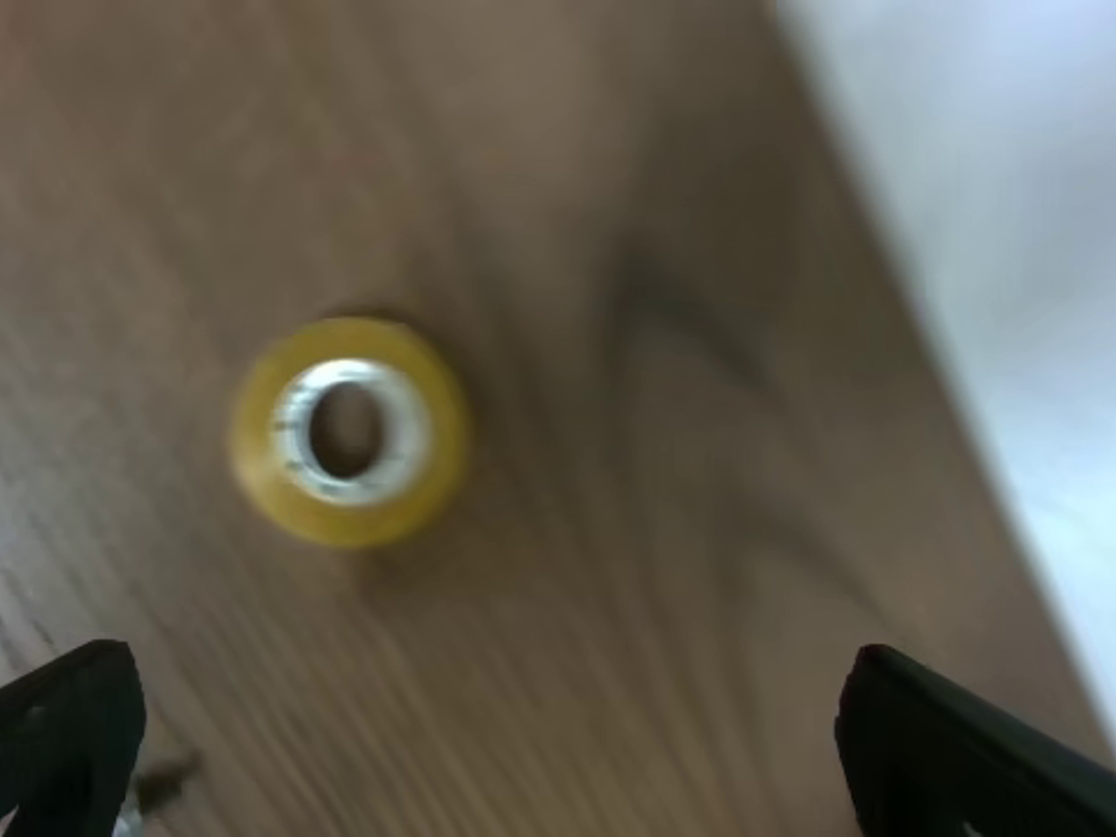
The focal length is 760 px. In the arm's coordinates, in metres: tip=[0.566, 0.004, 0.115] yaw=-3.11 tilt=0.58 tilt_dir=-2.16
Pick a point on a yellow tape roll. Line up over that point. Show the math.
Yellow tape roll: at (352, 512)
Where the gripper would land: (339, 557)
Offset right in the picture ≈ 0.003 m
Offset up in the picture ≈ 0.011 m
Picture right, in the arm's axes = (cos(yaw), sin(yaw)) = (cos(-3.11), sin(-3.11)) = (-1.000, -0.032)
Picture up, in the arm's axes = (-sin(yaw), cos(yaw)) = (0.032, -1.000)
Move = offset right × picture right + offset up × picture up = 0.003 × (-1.000, -0.032) + 0.011 × (0.032, -1.000) = (-0.003, -0.011) m
New position = tip + move = (0.566, 0.004) + (-0.003, -0.011) = (0.563, -0.007) m
Length of the move = √((-0.003)² + (-0.011)²) = 0.011 m
Lined up already (within 0.02 m)? 0.011 < 0.02, so yes
